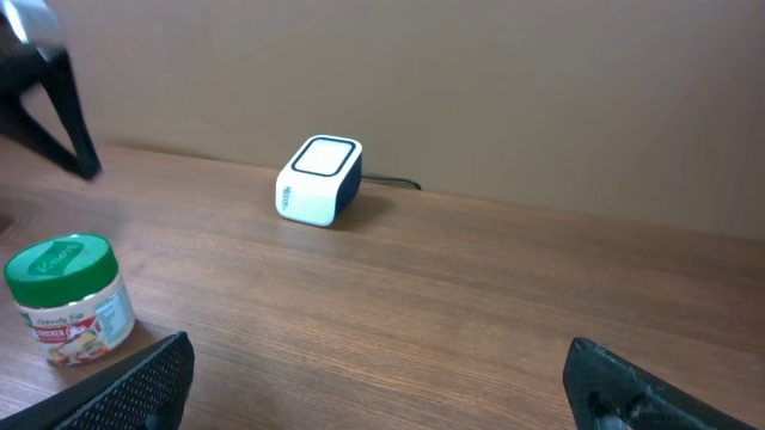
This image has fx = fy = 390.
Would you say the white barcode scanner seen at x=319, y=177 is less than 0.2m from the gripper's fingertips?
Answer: no
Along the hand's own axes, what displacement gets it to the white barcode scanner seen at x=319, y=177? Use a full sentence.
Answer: Measured from the fingertips in the gripper's own frame, the white barcode scanner seen at x=319, y=177 lies 8.0cm to the left, 9.5cm down and 40.5cm forward.
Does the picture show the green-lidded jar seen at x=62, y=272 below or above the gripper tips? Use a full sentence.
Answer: In the picture, the green-lidded jar seen at x=62, y=272 is above the gripper tips.
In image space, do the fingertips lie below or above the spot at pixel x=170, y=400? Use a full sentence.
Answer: The fingertips appear above the spot at pixel x=170, y=400 in the photo.
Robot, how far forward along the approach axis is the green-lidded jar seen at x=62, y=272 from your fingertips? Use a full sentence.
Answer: In the gripper's forward direction, the gap from the tips to the green-lidded jar seen at x=62, y=272 measures 15.6cm.
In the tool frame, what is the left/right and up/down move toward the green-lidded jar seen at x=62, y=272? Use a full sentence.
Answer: To center the green-lidded jar seen at x=62, y=272 on the tool axis, the gripper moves 22.5cm to the left and 8.0cm down.
